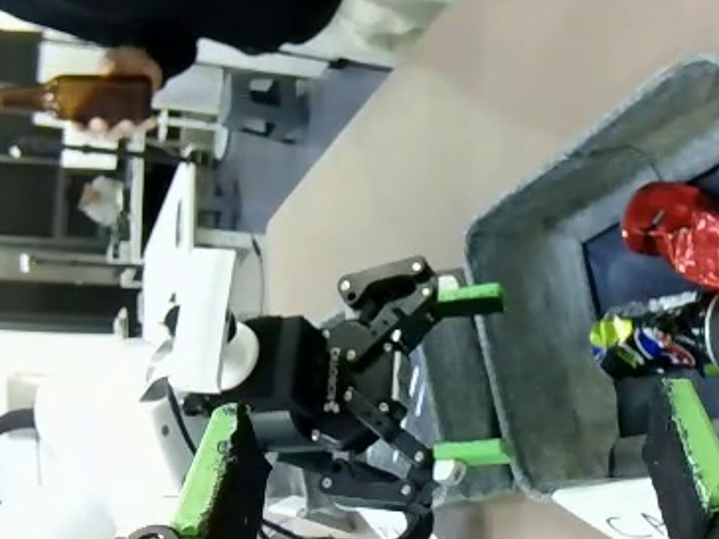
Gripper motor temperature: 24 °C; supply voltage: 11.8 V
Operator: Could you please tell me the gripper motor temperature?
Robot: The gripper motor temperature is 24 °C.
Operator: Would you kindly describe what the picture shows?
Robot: A robot gripper with green-tipped fingers is beside a grey bin holding crushed cans, while a person holds a brown bottle in the background.
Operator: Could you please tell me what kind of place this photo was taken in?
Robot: It looks like an indoor lab or workshop, with a robot arm at a tan tabletop.
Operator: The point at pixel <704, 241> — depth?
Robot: 39.9 centimeters
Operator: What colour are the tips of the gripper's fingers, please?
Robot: Bright green
